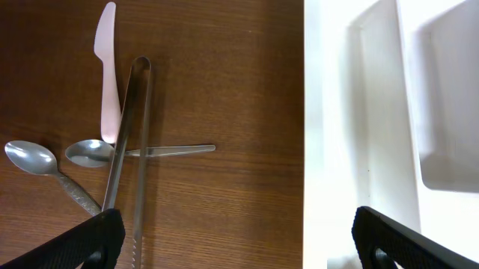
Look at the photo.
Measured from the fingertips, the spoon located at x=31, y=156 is 9.2 inches away.
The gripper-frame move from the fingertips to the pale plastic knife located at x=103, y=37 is 6.2 inches left, 2.0 inches up and 8.9 inches forward.
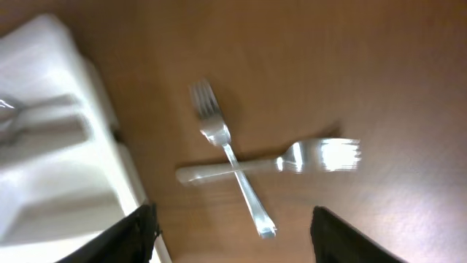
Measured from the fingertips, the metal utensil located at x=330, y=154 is 6.8 inches away.
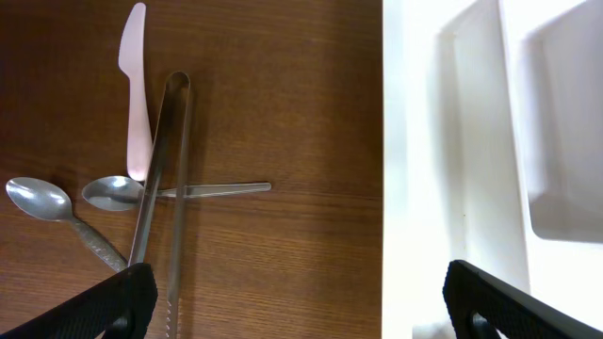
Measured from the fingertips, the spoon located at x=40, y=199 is 9.2 inches away.
